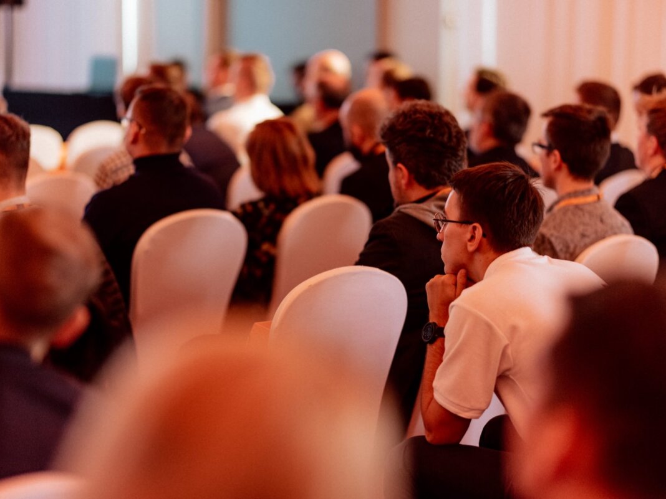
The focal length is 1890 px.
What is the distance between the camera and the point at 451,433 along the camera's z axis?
4.32 m

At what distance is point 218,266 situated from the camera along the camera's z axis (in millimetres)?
7223

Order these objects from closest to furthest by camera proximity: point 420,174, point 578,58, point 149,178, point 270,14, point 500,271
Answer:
point 500,271
point 420,174
point 149,178
point 578,58
point 270,14

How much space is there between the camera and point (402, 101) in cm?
1363

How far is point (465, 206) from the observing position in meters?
4.61

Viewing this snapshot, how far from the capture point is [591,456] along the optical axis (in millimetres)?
2056

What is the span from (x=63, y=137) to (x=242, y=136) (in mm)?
3412

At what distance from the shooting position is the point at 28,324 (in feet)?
9.85

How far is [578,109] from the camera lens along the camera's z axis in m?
7.05

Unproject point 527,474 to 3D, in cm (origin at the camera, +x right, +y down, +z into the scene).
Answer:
(23, 26, 222)

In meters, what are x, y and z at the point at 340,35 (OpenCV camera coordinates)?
(0.08, -2.39, 21.17)

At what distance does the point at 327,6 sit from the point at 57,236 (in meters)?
18.3

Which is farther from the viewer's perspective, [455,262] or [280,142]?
[280,142]

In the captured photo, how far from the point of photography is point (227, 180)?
40.4ft

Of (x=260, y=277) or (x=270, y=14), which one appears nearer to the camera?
(x=260, y=277)

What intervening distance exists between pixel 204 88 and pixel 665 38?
795 cm

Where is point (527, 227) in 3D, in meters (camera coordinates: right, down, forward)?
(0.47, -0.05, 4.54)

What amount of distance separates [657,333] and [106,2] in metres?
20.8

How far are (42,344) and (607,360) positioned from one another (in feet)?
4.40

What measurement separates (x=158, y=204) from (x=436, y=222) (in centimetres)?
288

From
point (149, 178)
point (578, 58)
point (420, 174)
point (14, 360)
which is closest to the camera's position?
point (14, 360)

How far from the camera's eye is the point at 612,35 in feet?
53.6
